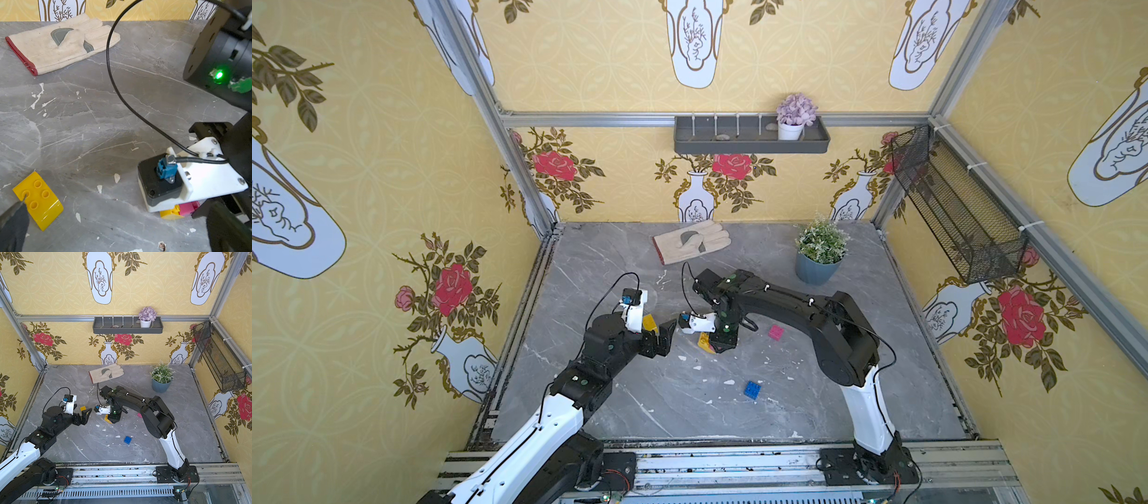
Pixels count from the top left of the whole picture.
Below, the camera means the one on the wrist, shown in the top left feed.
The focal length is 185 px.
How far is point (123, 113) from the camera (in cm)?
35.5
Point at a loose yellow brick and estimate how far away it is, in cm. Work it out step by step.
Pixel: (38, 200)
Edges: (22, 180), (54, 220)
Size in the image = √((54 - 22)² + (220 - 180)²) = 51 px
Physical size ≈ 6.1 cm
Distance = focal length · physical size / size in the image = 185 · 6.1 / 51 = 22.1 cm
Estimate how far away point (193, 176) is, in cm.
16.0
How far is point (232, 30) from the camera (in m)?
0.11
